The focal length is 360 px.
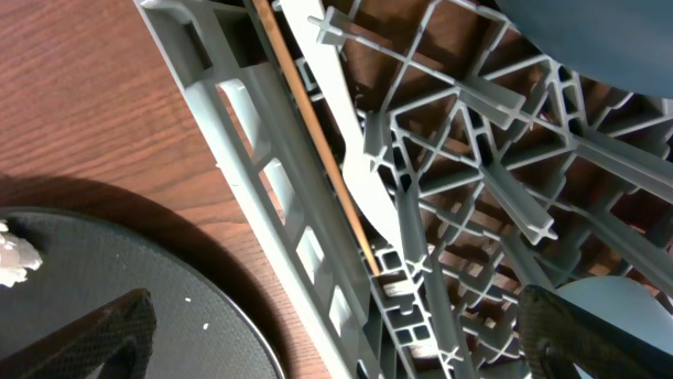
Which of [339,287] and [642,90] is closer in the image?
[642,90]

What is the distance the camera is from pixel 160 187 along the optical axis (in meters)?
0.27

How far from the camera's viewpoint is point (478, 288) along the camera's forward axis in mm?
237

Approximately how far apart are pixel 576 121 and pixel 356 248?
150 mm

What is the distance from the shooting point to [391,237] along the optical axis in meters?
0.23

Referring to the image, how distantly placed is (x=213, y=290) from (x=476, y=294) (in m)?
0.19

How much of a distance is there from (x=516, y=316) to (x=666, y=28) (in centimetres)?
20.2

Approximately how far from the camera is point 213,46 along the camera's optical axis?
0.497ft

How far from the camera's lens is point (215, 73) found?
0.15 meters

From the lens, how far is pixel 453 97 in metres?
0.21

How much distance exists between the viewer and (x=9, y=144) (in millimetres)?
267

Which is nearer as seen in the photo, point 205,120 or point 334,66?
point 205,120

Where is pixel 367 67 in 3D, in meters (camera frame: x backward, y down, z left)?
(-0.215, -0.074, -0.019)

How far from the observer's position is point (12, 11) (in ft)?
0.75

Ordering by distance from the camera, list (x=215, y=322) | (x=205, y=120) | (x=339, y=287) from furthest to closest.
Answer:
(x=215, y=322) > (x=339, y=287) > (x=205, y=120)

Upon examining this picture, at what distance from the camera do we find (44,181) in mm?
276

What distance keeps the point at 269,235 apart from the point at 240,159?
0.03m

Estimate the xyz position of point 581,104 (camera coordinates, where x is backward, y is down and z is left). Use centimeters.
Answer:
(-19.3, -4.7, -13.4)

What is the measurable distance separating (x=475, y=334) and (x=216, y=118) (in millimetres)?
231

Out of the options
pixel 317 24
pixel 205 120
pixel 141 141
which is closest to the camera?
pixel 205 120

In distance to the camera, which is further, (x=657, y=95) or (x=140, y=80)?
(x=140, y=80)

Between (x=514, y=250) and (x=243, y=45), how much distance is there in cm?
19.9

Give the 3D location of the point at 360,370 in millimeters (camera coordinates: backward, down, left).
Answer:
(-205, 104, -14)
